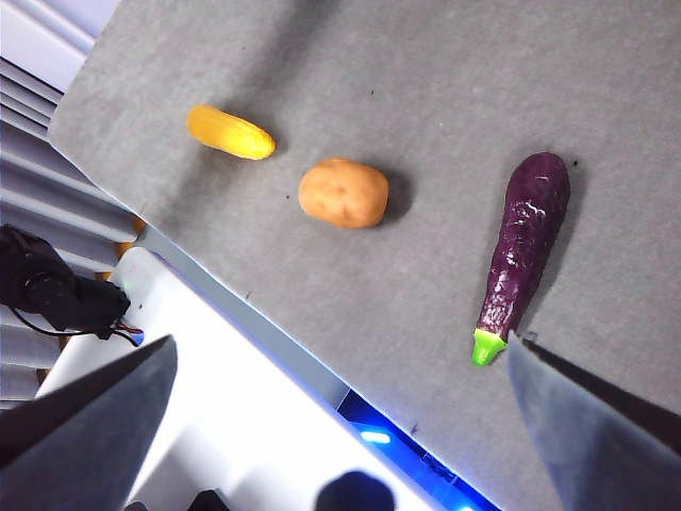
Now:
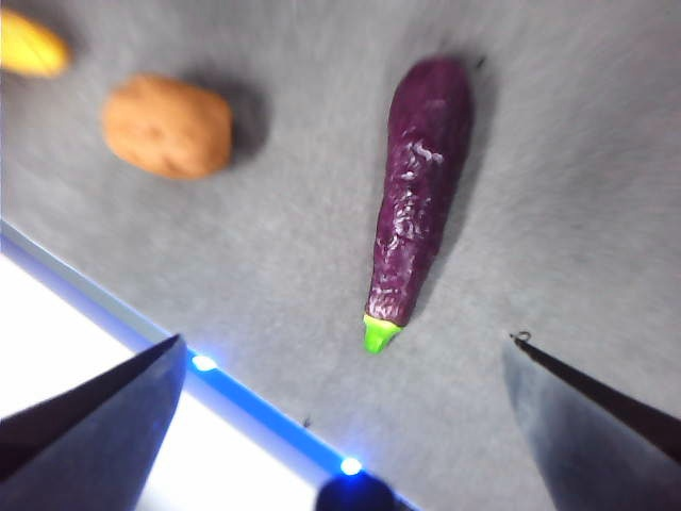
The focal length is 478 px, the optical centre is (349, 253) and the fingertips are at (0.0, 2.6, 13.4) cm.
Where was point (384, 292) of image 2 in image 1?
[493, 310]
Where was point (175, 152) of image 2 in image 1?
[351, 204]
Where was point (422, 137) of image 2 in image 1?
[531, 198]
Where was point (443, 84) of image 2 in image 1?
[549, 166]
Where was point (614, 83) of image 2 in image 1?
[674, 180]
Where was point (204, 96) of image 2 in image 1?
[376, 172]
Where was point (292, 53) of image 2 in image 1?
[435, 155]
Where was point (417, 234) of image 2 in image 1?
[523, 266]
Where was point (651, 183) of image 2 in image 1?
out of view
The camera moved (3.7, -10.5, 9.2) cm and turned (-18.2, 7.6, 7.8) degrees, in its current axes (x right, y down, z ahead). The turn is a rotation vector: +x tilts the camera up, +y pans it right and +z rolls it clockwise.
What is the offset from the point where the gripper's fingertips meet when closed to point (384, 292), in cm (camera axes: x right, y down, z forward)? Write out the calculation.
Same point in image 1: (493, 310)
Lens distortion: small
Corrected for the turn = (493, 310) rotated by (18.2, -7.6, -7.8) degrees = (424, 142)
Parallax in y = 142 - 292 = -150 px
Pixels from centre = 142 - 253 = -111 px
Depth = (focal length * move down - pixels from centre * move ahead) / parallax = (478 * (-10.5) - (-111) * 9.2) / (-150) = (-5019 - (-1021.2)) / (-150) = -3997.8 / (-150) = 26.7 cm
Right of the camera = (x - centre x) * depth / focal length = (384 - 349) * 26.7 / 478 = 2.0 cm
Down from the camera = (y - centre y) * depth / focal length = (292 - 253) * 26.7 / 478 = 2.2 cm
From the fingertips = (right, down, depth) - fingertips = (2.0, 2.2, 26.7) - (0.0, 2.6, 13.4) = (2.0, -0.4, 13.3) cm
Between the fingers? no
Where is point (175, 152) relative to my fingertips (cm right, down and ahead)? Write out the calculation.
Same point in image 1: (351, 204)
Lens distortion: small
Corrected for the turn = (351, 204) rotated by (18.2, -7.6, -7.8) degrees = (266, 43)
Parallax in y = 43 - 152 = -109 px
Pixels from centre = 43 - 253 = -210 px
Depth = (focal length * move down - pixels from centre * move ahead) / parallax = (478 * (-10.5) - (-210) * 9.2) / (-109) = (-5019 - (-1932)) / (-109) = -3087 / (-109) = 28.3 cm
Right of the camera = (x - centre x) * depth / focal length = (175 - 349) * 28.3 / 478 = -10.3 cm
Down from the camera = (y - centre y) * depth / focal length = (152 - 253) * 28.3 / 478 = -6.0 cm
From the fingertips = (right, down, depth) - fingertips = (-10.3, -6.0, 28.3) - (0.0, 2.6, 13.4) = (-10.3, -8.6, 14.9) cm
Between the fingers? no
